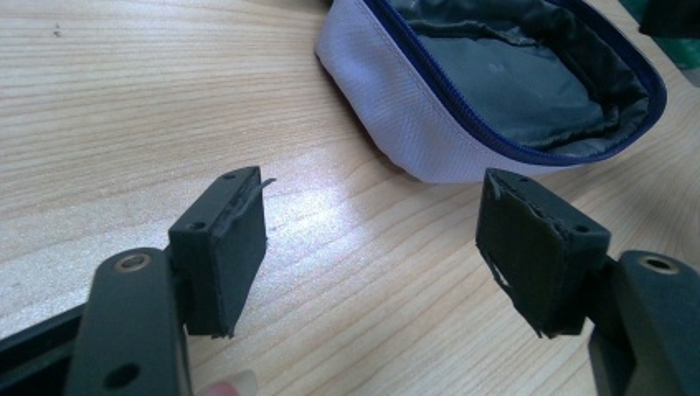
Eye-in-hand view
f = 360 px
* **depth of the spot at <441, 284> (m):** 0.144
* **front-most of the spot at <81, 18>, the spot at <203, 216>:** spot at <203, 216>
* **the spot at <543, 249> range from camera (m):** 0.075
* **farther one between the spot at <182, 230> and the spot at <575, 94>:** spot at <575, 94>
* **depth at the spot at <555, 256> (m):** 0.072
